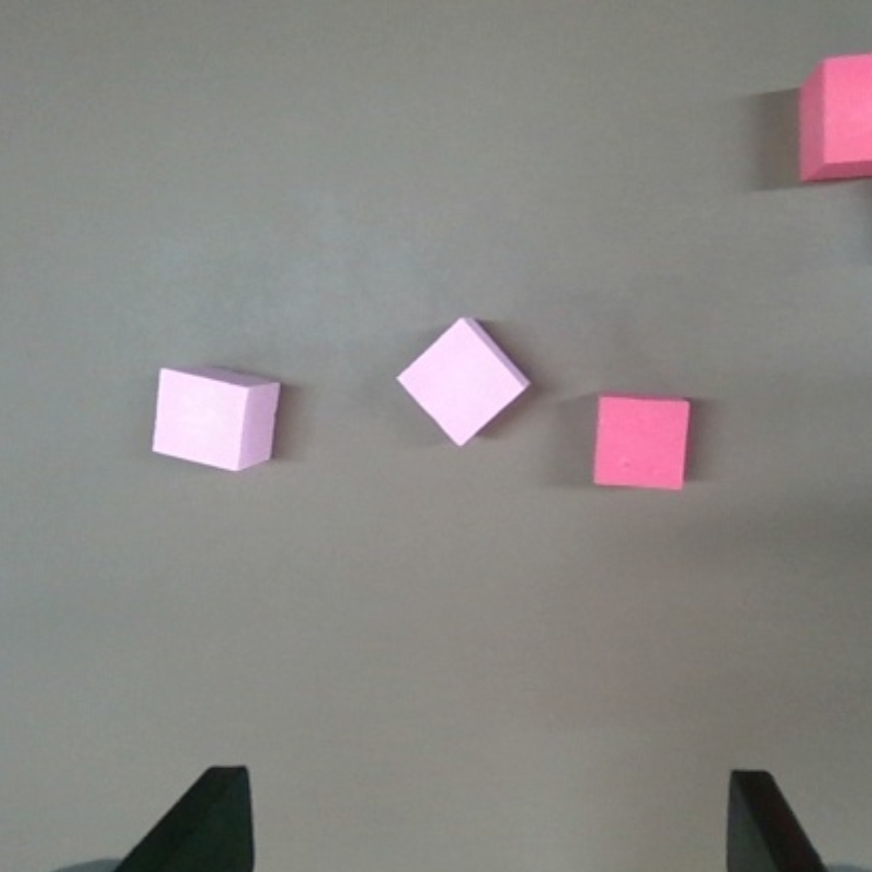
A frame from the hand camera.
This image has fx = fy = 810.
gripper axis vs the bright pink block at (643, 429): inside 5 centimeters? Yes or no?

No

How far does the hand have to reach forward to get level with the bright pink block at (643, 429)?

15.4 inches

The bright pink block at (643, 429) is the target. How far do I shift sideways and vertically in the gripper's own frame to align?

Right 3.1 inches / up 3.3 inches

